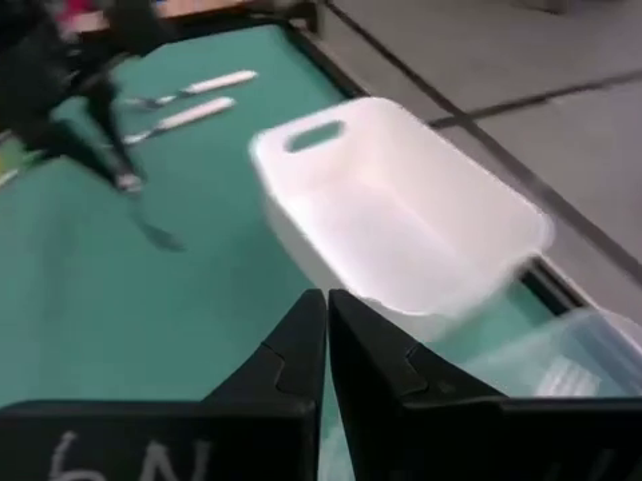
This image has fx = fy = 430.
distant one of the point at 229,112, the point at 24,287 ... point at 229,112
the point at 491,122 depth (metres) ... 2.0
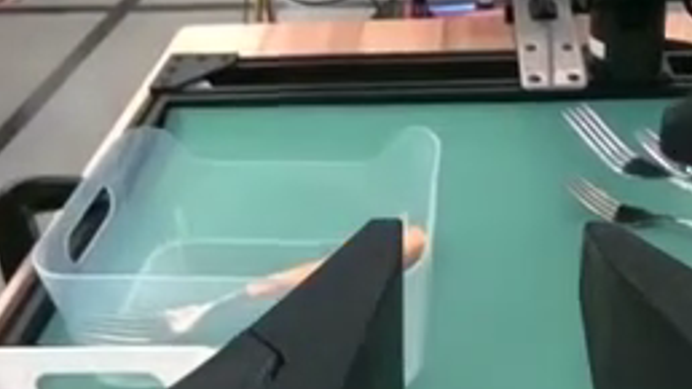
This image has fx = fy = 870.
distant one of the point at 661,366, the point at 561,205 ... point at 561,205
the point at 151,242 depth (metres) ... 0.5
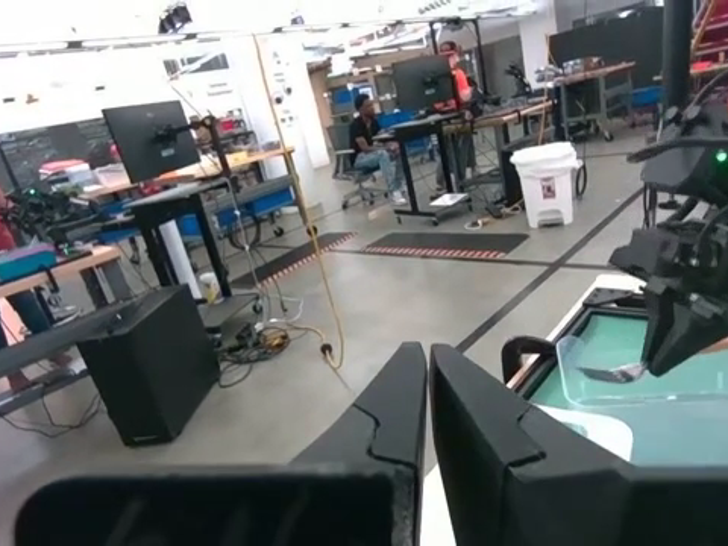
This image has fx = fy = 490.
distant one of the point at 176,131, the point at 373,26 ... point at 373,26
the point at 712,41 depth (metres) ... 5.4
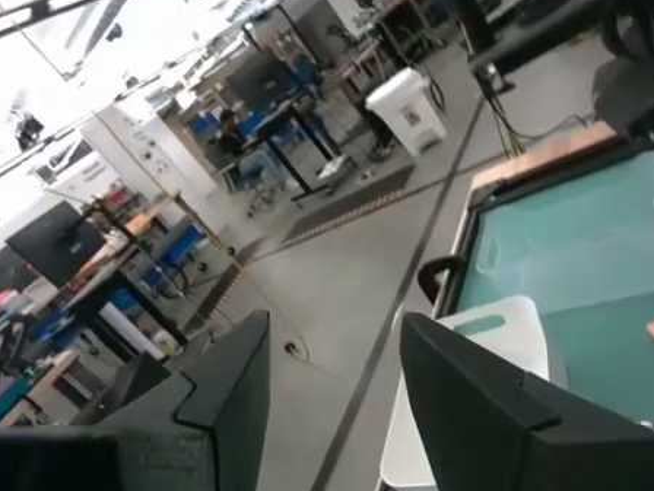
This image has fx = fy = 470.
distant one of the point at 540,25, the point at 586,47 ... point at 586,47
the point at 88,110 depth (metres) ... 4.6
